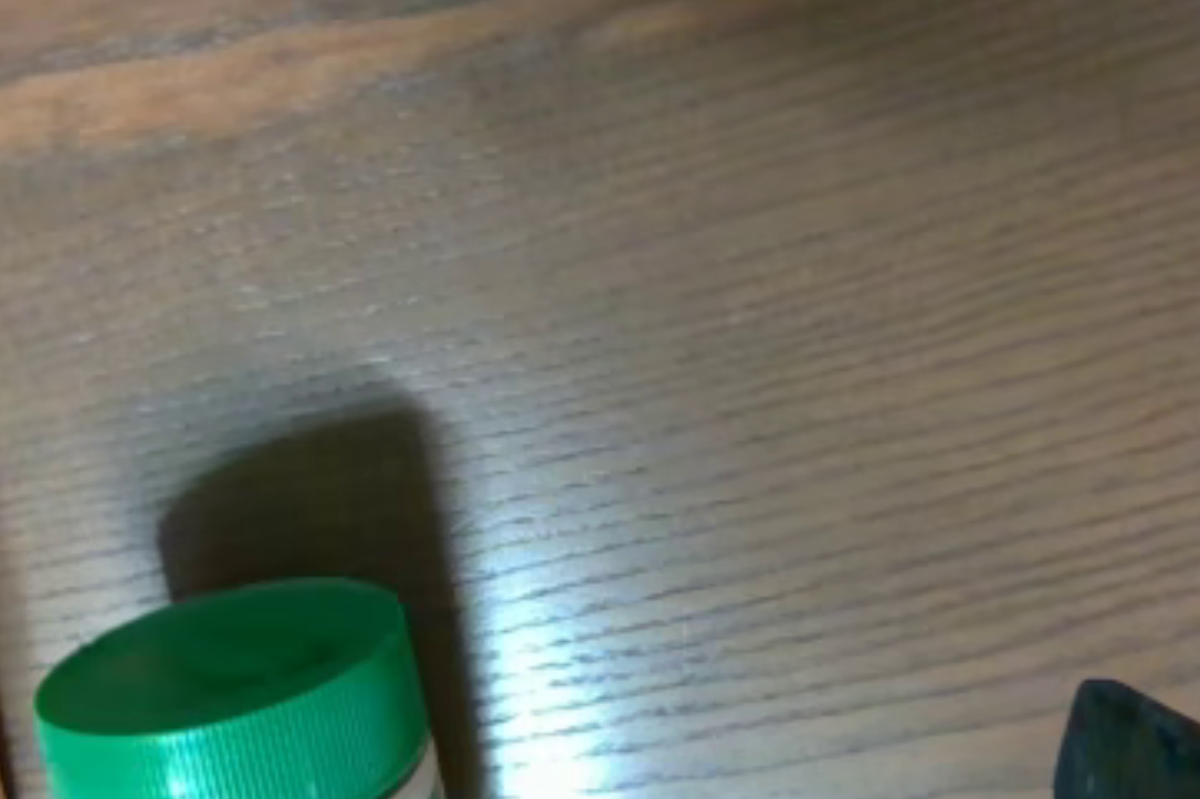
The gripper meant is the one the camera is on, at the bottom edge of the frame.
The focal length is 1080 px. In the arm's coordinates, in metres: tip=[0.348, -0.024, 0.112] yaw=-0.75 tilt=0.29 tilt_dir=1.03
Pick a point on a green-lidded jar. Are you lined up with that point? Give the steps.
Green-lidded jar: pixel (233, 731)
Where the gripper would land: (535, 487)
Error right in the picture ≈ -0.043 m
Error up in the picture ≈ -0.023 m
Picture right, in the arm's axes = (cos(yaw), sin(yaw)) = (cos(-0.75), sin(-0.75)) = (0.732, -0.682)
Picture up, in the arm's axes = (-sin(yaw), cos(yaw)) = (0.682, 0.732)
Move = error right * picture right + error up * picture up = -0.043 * (0.732, -0.682) + (-0.023) * (0.682, 0.732) = (-0.047, 0.012) m
Goal = tip + move = (0.348, -0.024) + (-0.047, 0.012) = (0.301, -0.012) m
Distance to move = sqrt((-0.047)^2 + 0.012^2) = 0.049 m
Lined up (within 0.02 m)? 0.049 >= 0.02, so no
